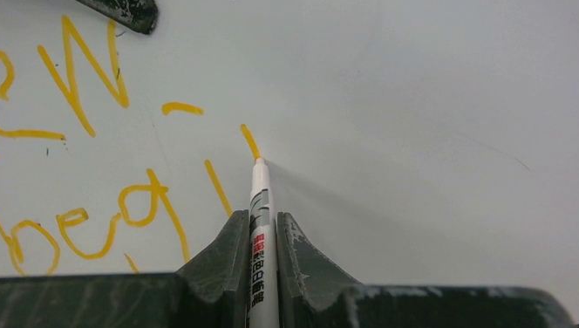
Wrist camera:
From the camera, how far is the spot at (x=564, y=37)?
Answer:
16.4 cm
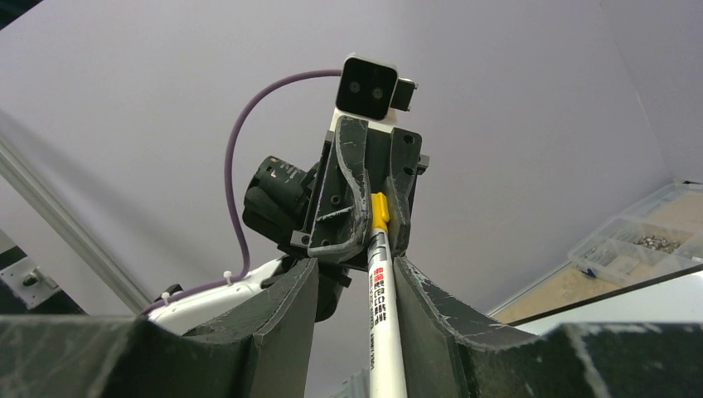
From the camera, how far is the spot at (x=511, y=165)?
Answer:
71.1 cm
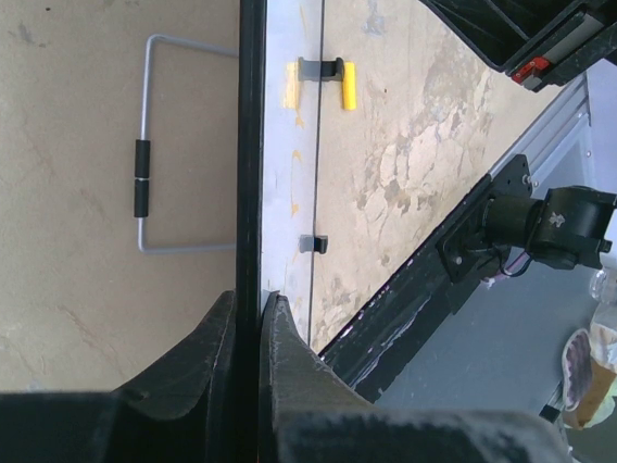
From the camera, how far is the spot at (x=71, y=229)?
Answer:
30.3 cm
